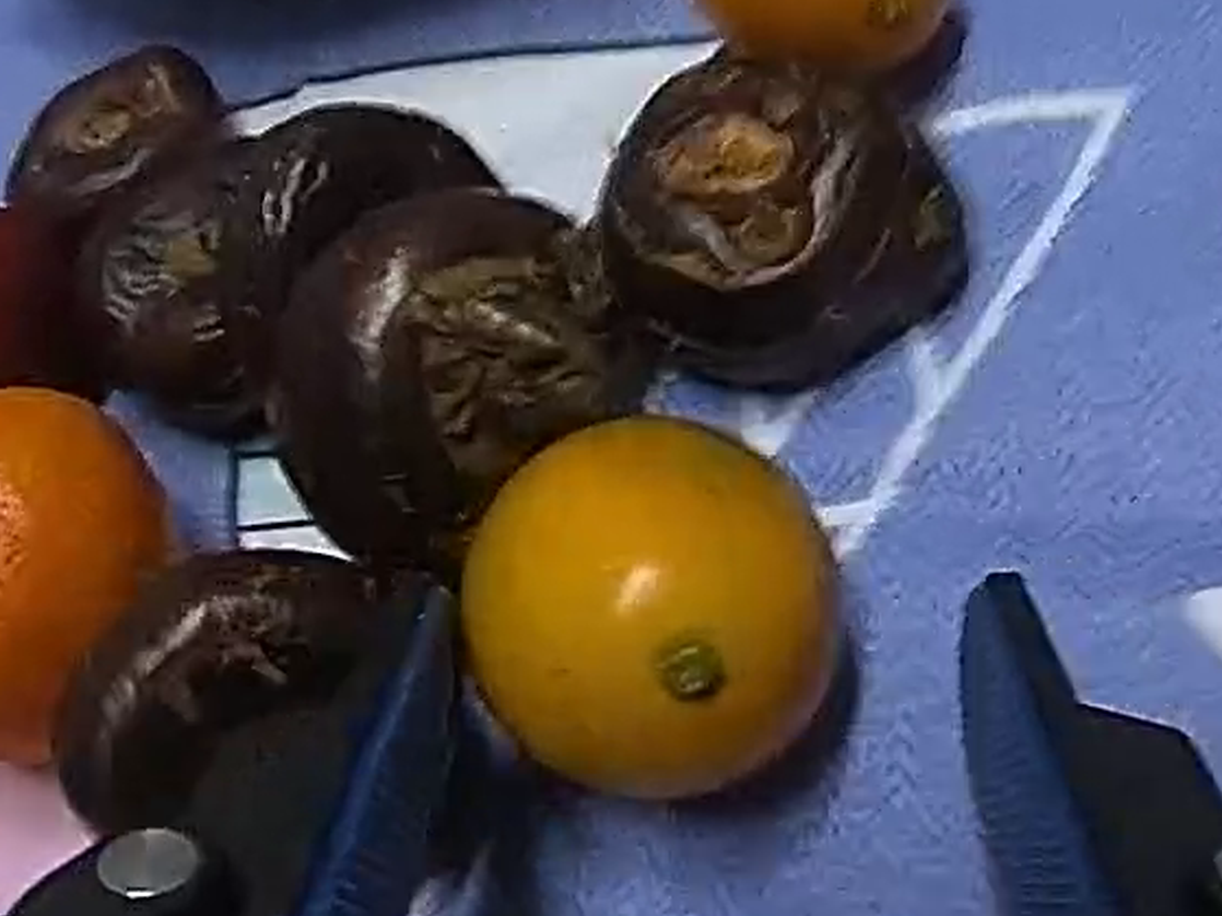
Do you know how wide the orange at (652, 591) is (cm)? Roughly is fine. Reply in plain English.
The width across the orange at (652, 591) works out to 3 cm.
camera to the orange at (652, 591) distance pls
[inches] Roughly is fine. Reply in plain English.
From the lens, the orange at (652, 591) is about 4 in away.
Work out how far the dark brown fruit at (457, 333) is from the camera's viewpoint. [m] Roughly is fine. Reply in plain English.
Along the camera's viewing axis, the dark brown fruit at (457, 333) is 0.13 m out.
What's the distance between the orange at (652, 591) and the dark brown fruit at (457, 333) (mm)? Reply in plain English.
The orange at (652, 591) and the dark brown fruit at (457, 333) sit about 35 mm from each other.
